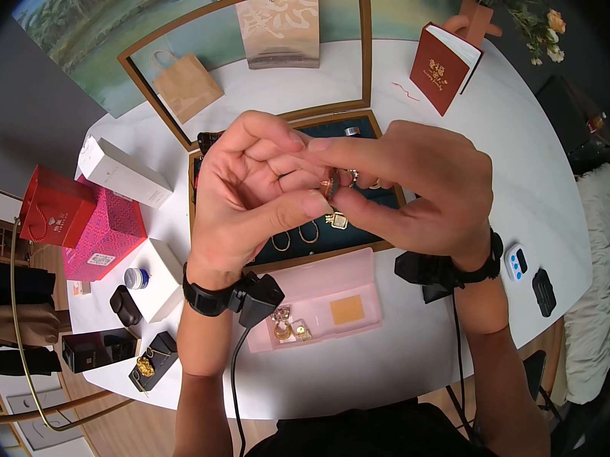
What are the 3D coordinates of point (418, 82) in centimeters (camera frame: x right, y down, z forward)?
(25.8, -32.7, 40.5)

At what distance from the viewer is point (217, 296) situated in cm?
20.2

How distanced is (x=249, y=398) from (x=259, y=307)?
0.26 metres

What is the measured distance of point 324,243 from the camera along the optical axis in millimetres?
359

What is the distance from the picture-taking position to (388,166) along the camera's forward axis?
0.304 feet

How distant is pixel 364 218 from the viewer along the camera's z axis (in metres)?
0.13

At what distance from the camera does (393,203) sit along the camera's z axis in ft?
0.44

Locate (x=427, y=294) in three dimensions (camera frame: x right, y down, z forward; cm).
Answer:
(19.2, 10.1, 32.0)

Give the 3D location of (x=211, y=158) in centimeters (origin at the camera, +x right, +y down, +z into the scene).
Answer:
(-6.1, -4.7, 14.2)

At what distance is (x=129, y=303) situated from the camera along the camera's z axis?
351 millimetres

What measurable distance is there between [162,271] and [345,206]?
0.34m

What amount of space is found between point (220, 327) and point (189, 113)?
514mm

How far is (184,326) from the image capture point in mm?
239

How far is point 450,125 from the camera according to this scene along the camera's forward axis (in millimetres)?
382

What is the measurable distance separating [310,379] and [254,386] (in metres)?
0.10

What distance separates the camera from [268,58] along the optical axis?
1.443 feet

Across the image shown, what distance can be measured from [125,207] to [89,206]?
3.49 inches

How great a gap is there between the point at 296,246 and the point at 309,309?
0.10 metres
